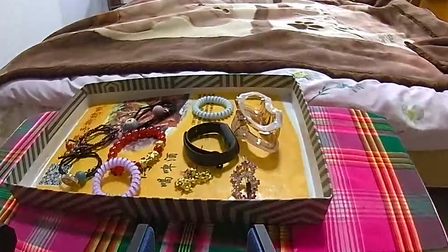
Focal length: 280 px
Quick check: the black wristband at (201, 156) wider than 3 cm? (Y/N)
Y
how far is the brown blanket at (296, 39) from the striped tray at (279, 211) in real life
about 70.9 cm
